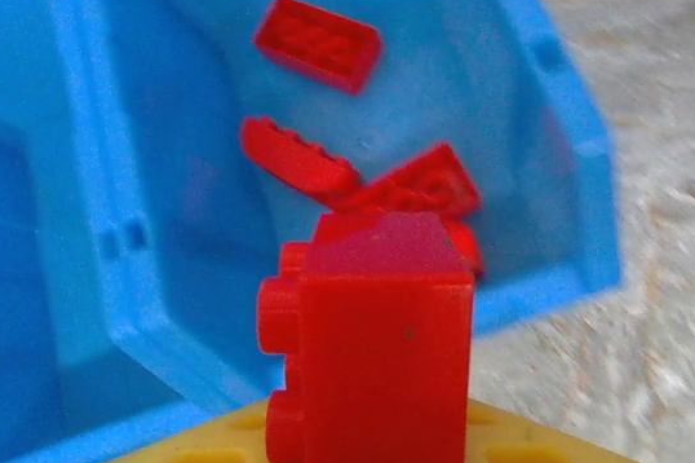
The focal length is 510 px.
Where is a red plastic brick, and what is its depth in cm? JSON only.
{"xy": [317, 43], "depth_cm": 27.0}
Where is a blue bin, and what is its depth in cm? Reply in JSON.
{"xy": [116, 230], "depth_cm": 16.9}
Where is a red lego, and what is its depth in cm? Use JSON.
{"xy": [368, 304], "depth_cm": 5.6}
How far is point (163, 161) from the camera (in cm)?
19.3
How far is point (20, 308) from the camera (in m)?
0.284
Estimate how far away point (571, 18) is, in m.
0.258
